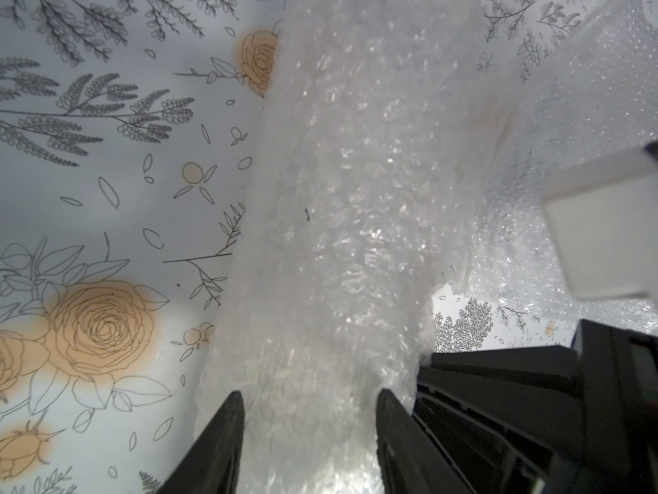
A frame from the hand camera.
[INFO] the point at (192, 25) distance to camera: 12.0 cm
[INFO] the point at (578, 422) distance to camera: 10.6 cm
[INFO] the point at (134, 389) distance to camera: 12.6 cm
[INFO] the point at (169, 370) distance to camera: 13.3 cm
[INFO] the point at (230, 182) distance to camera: 13.7 cm
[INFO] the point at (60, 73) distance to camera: 9.9 cm
